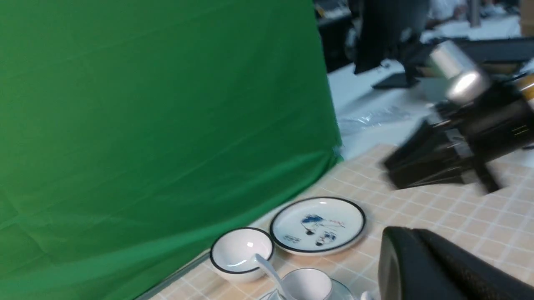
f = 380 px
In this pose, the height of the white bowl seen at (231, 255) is 5 centimetres.
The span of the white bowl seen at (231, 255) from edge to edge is 11 centimetres.
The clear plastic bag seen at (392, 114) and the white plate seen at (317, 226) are 69 centimetres apart.
